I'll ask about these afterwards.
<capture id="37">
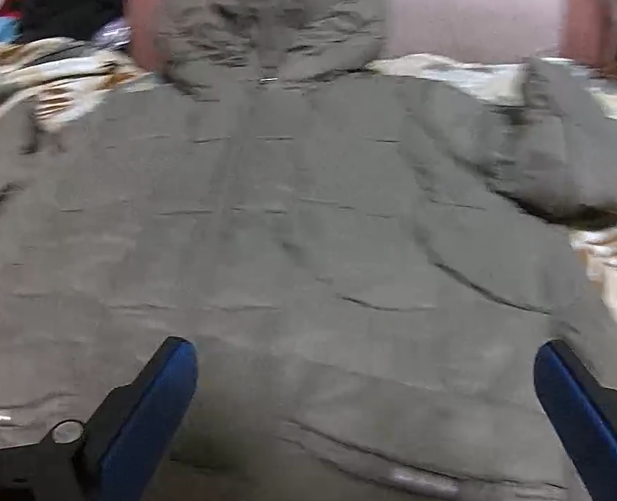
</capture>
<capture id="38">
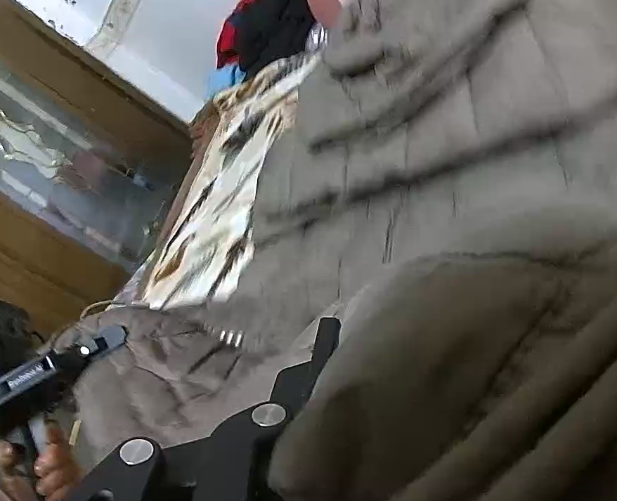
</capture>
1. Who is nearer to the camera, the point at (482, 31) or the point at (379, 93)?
the point at (482, 31)
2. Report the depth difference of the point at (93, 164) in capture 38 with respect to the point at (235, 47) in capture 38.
0.278 m
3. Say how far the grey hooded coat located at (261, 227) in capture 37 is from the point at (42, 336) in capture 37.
0.175 m
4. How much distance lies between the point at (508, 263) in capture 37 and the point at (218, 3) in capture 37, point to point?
0.457 m
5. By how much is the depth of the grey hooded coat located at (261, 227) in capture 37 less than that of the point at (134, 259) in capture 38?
1.107 m
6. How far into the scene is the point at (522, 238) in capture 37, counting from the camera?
0.269 m
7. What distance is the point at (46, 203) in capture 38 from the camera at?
1.246 m
